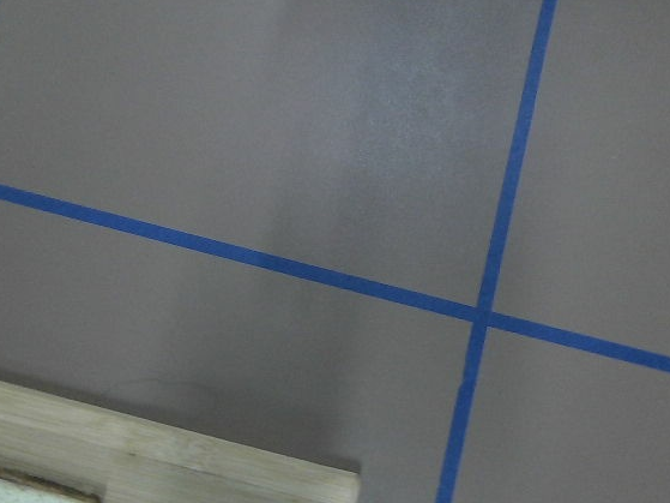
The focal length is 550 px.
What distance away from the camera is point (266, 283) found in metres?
0.376

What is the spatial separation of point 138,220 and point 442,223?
21.1 cm

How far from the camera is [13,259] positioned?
14.91 inches

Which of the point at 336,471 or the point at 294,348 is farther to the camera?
the point at 294,348

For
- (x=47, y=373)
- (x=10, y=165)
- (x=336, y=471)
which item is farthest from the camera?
(x=10, y=165)

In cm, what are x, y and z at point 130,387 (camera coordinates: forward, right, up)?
(36.3, -13.4, -8.9)

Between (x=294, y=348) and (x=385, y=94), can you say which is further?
(x=385, y=94)

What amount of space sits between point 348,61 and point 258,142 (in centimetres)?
9.0

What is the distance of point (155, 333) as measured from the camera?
1.213ft

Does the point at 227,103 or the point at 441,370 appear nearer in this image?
the point at 441,370

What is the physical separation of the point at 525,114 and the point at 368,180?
0.124m

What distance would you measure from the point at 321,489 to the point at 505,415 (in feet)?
0.415

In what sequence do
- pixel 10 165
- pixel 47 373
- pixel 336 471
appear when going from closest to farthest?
pixel 336 471
pixel 47 373
pixel 10 165

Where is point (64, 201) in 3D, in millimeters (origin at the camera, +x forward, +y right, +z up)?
(387, -190, 35)

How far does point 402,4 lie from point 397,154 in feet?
0.393

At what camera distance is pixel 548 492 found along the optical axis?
0.351 metres

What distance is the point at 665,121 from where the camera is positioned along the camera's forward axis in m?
0.401

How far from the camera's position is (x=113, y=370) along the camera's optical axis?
365 mm

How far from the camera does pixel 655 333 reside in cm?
37.1

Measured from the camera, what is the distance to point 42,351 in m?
0.367

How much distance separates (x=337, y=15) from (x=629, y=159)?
237mm

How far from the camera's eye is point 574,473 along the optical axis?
354mm

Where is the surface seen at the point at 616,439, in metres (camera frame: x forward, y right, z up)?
(0.358, 0.182, -0.122)
